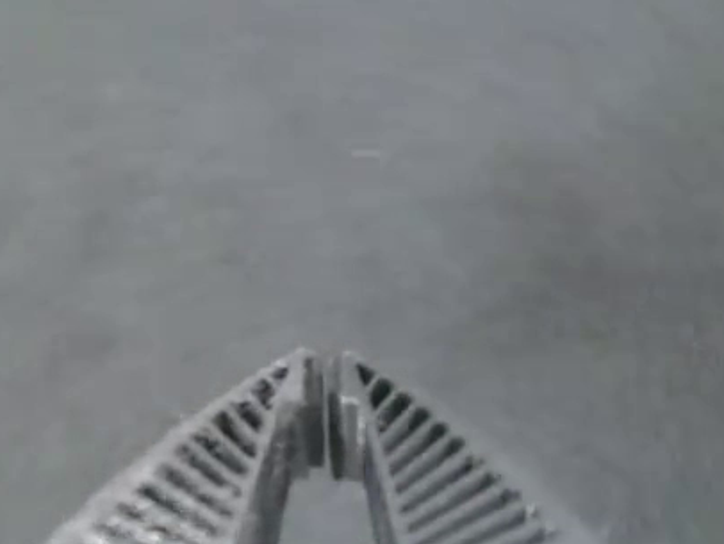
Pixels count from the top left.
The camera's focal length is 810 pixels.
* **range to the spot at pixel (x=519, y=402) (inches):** 7.3
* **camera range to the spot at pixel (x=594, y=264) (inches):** 7.5
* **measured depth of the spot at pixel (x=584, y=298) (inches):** 7.4
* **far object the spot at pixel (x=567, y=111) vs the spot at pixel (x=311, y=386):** spot at pixel (x=567, y=111)
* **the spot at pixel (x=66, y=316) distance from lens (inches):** 7.9
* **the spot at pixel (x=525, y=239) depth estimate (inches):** 7.6
